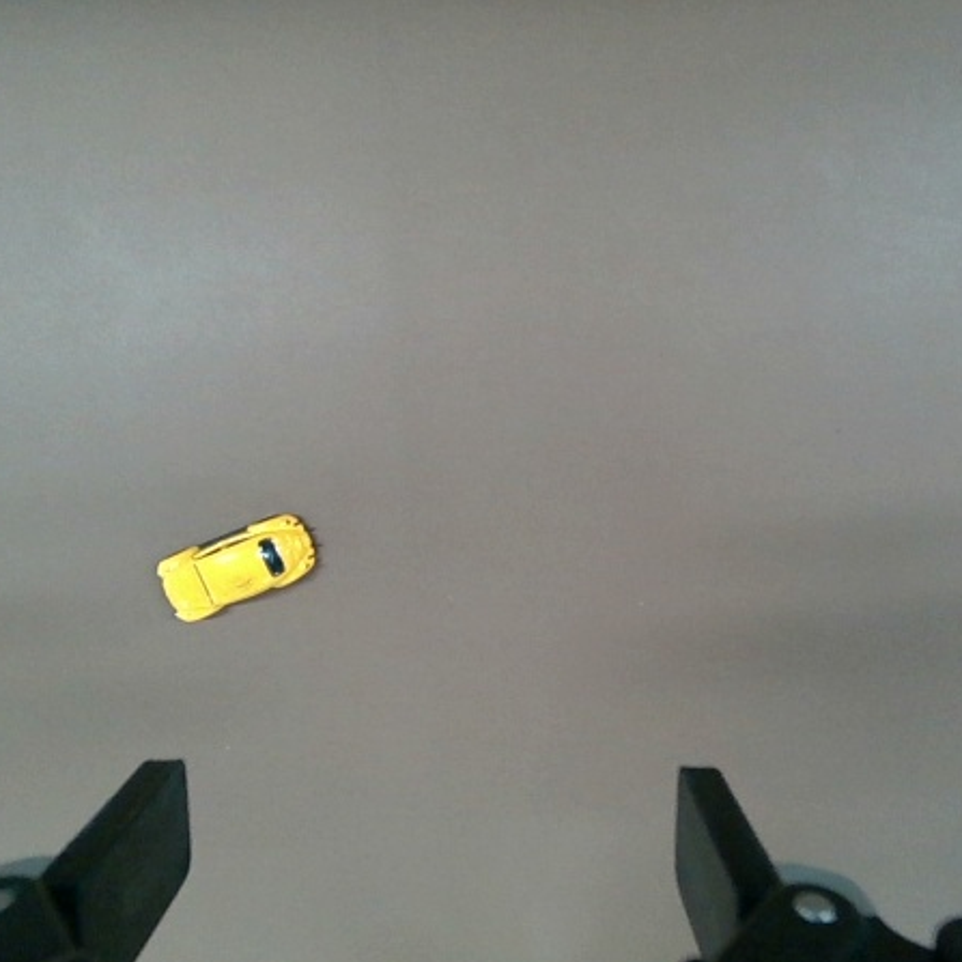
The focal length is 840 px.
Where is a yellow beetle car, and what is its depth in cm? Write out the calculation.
Location: (261, 558)
Edge pixels: (167, 594), (311, 537)
Apparent size = √((311 - 167)² + (594 - 537)²) = 155 px
Physical size ≈ 10.4 cm
Depth = focal length · physical size / apparent size = 840 · 10.4 / 155 = 56.4 cm
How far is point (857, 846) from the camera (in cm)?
59.1
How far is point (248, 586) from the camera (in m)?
0.547
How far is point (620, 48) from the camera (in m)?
0.520
